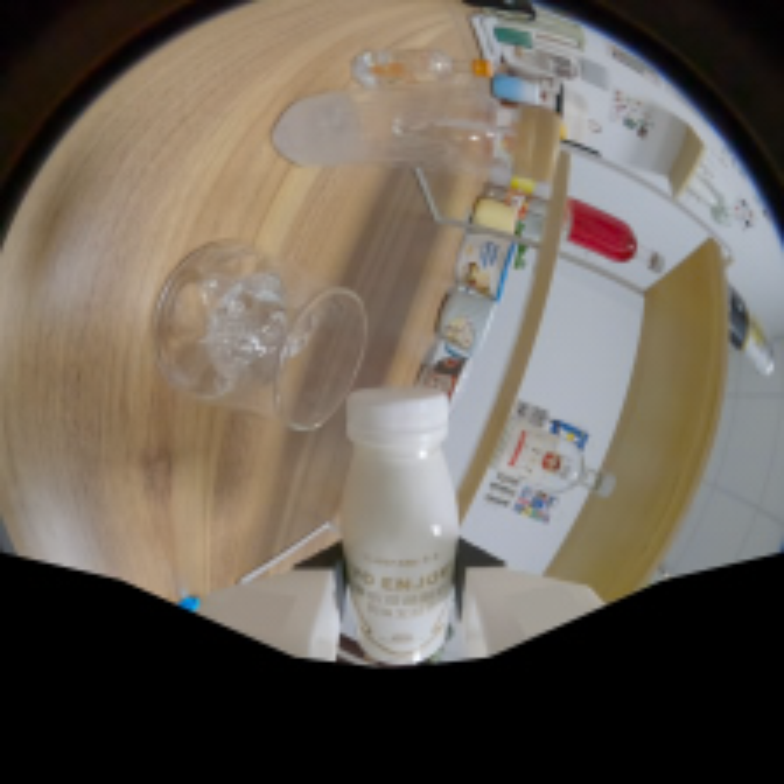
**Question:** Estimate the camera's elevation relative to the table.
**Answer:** Roughly 14.7 cm

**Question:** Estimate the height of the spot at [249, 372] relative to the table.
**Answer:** Roughly 6.8 cm

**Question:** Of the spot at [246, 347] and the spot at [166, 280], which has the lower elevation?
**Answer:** The spot at [166, 280]

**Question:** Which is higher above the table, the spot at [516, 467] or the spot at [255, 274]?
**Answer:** The spot at [516, 467]

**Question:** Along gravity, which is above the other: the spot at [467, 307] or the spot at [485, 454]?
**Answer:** The spot at [485, 454]

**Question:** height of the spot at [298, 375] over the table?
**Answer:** Roughly 5.4 cm

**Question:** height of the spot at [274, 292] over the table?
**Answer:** Roughly 6.6 cm

